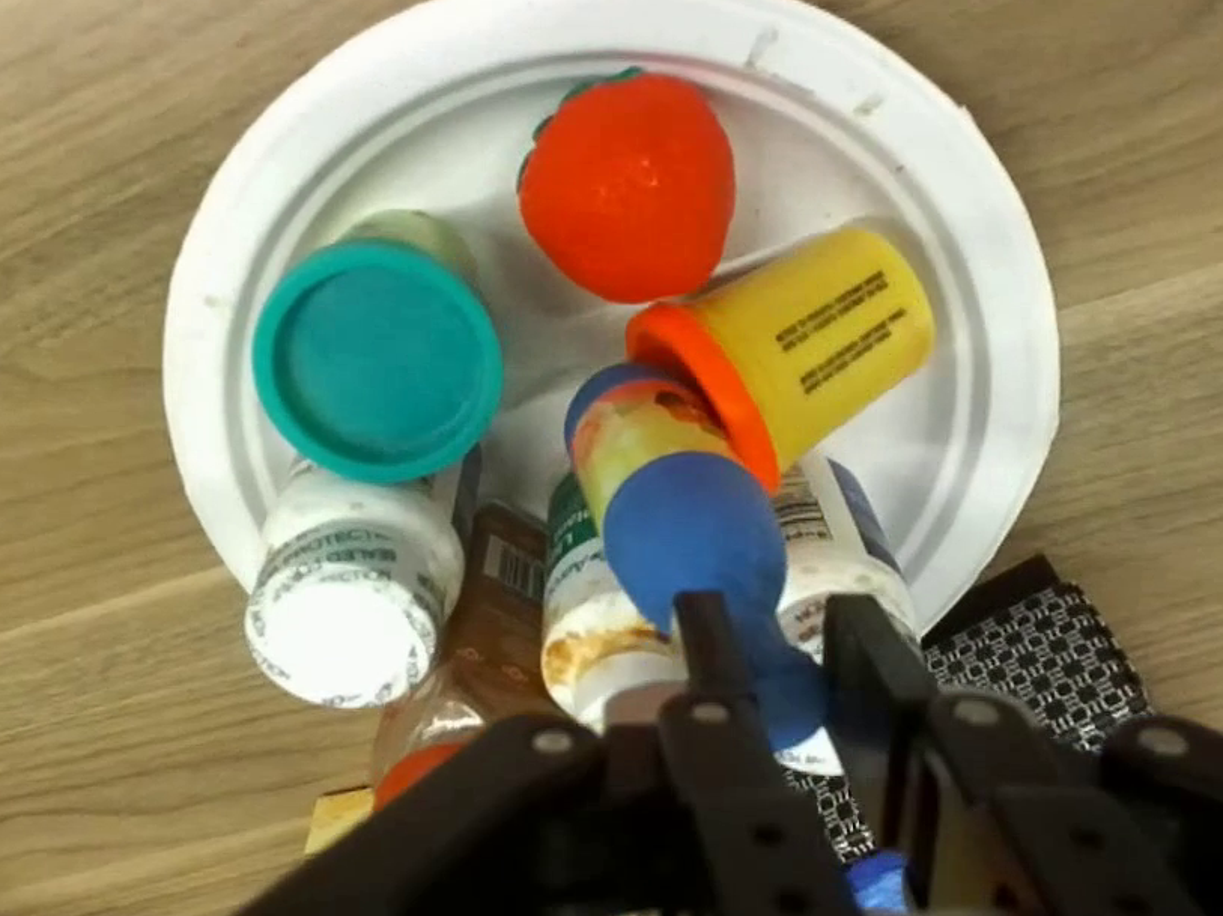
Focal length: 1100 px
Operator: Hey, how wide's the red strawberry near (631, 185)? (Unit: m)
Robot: I'd estimate 0.045 metres.
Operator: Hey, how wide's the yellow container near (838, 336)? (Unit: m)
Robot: I'd estimate 0.038 metres.
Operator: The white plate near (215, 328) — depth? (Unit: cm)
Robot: 25.9 centimetres or so.
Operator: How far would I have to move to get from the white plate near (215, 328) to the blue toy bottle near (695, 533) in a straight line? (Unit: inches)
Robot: 5.3 inches or so.
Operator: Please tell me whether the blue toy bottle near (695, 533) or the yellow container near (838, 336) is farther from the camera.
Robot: My answer is the yellow container.
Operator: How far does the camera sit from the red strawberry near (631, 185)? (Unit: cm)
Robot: Roughly 21.8 centimetres from the viewpoint.
